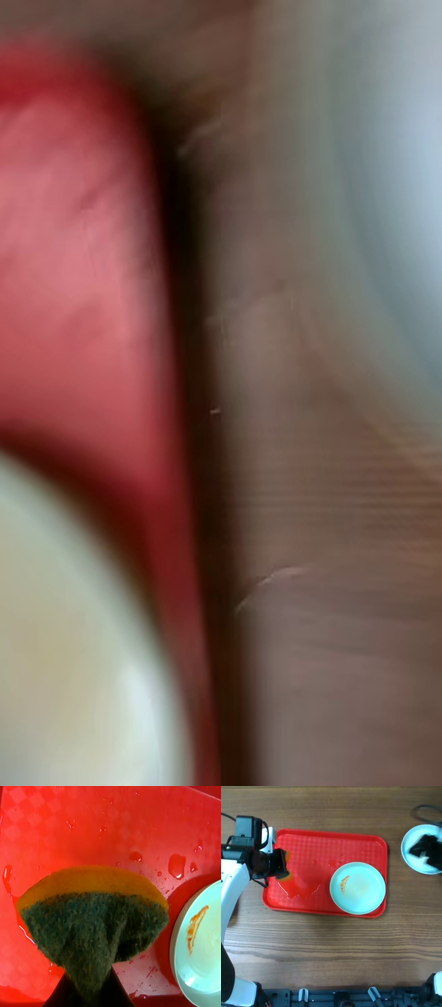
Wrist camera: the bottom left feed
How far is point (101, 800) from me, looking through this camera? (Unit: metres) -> 0.213 m
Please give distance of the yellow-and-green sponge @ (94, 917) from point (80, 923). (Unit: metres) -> 0.005 m
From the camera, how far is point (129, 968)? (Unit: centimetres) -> 25.0 cm
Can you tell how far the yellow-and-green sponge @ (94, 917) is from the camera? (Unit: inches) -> 2.8 in
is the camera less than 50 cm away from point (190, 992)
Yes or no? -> yes
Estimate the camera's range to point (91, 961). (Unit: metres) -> 0.067 m
